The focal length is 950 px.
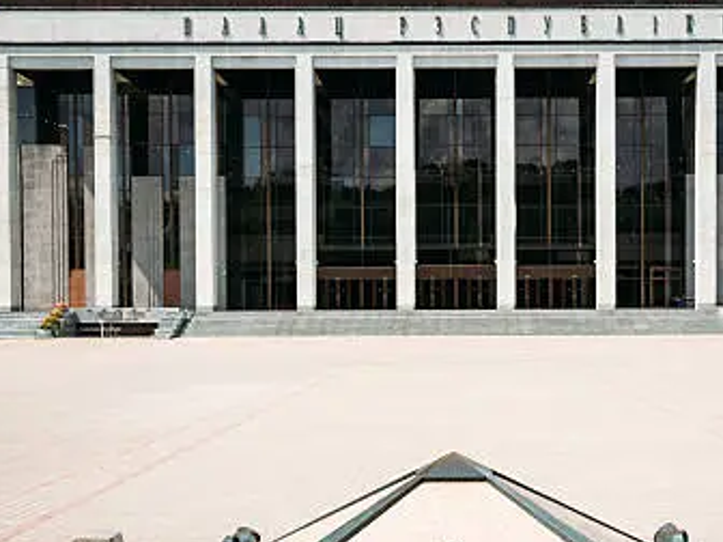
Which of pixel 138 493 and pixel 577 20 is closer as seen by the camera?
pixel 138 493

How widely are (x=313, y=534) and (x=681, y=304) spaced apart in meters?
57.1

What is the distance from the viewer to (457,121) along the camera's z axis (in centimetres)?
6060

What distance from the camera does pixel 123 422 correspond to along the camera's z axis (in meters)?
16.2

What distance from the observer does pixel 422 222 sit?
6048 centimetres

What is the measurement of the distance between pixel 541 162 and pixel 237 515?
174ft

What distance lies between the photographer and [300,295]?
5577 centimetres

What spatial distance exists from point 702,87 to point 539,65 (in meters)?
9.38

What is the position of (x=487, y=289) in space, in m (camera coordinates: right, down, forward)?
(8.00, 1.16, 60.14)

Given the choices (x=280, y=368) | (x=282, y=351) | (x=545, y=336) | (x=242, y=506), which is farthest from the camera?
(x=545, y=336)

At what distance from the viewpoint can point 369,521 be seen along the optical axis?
4.80m

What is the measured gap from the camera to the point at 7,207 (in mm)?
55936

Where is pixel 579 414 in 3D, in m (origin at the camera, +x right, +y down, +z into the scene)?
(3.74, 2.45, 15.98)

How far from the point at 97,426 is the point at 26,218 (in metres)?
50.5

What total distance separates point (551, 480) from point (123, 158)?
181 feet

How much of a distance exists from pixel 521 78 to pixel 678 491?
5198cm

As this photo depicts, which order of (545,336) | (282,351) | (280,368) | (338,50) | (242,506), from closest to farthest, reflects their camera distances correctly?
(242,506) → (280,368) → (282,351) → (545,336) → (338,50)

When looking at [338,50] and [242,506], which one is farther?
[338,50]

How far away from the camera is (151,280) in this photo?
2449 inches

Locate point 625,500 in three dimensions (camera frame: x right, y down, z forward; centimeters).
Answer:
(259, 225, 906)

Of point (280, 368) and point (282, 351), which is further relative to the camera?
point (282, 351)

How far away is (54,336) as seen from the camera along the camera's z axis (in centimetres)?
4995

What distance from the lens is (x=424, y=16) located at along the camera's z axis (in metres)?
55.6
